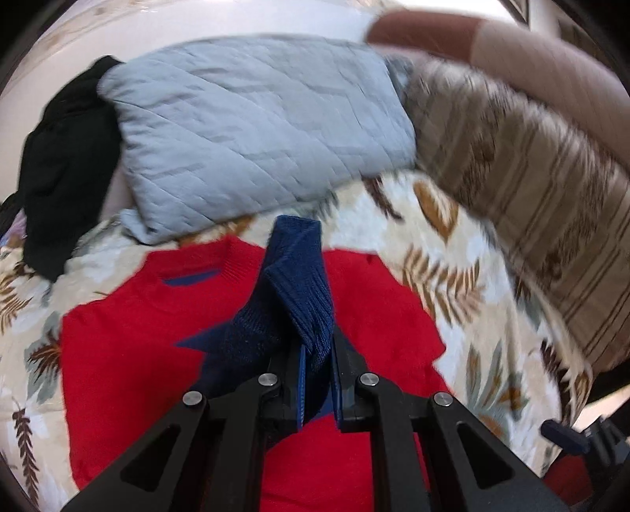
From the lens, the spot at (x=403, y=130) is about 426 millimetres away.
The camera sees the spot at (x=127, y=191) at a depth of 330 millimetres.
The distance of the spot at (x=464, y=368) from the spot at (x=272, y=384) is about 245 millimetres.
